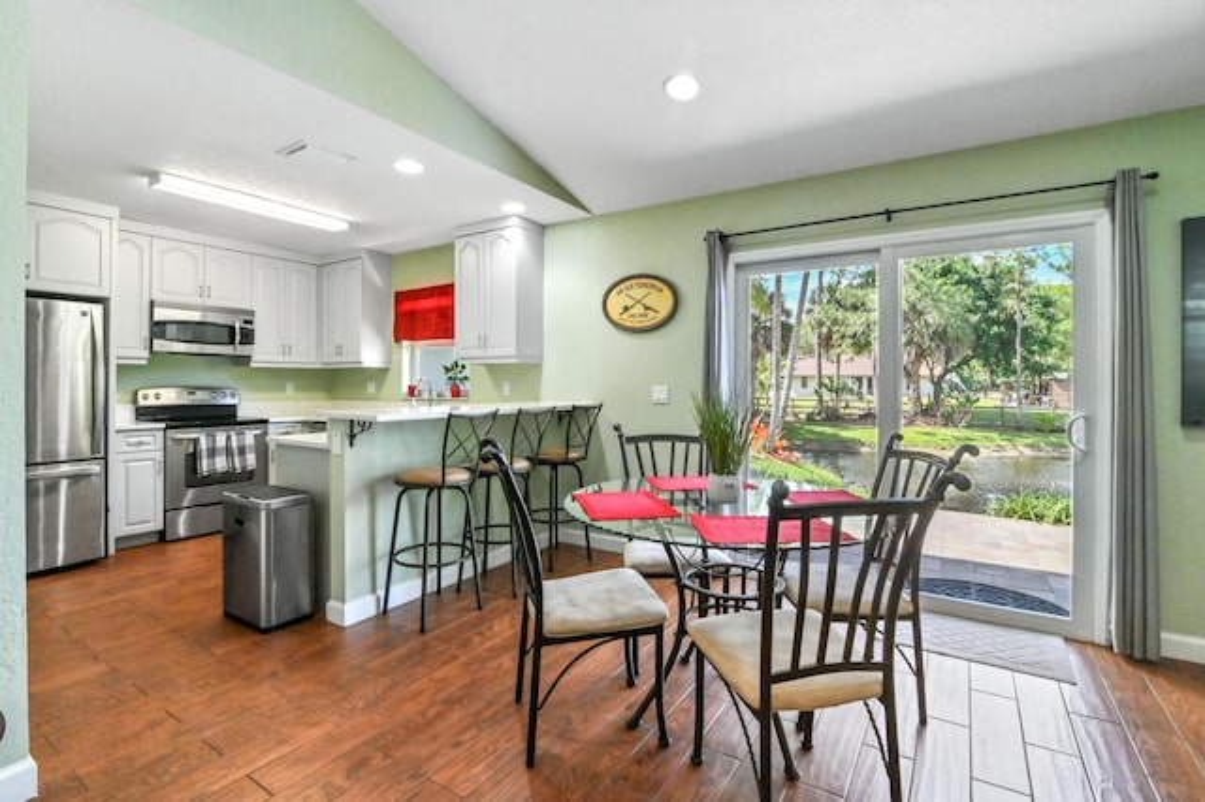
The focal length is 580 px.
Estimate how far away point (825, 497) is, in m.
2.324
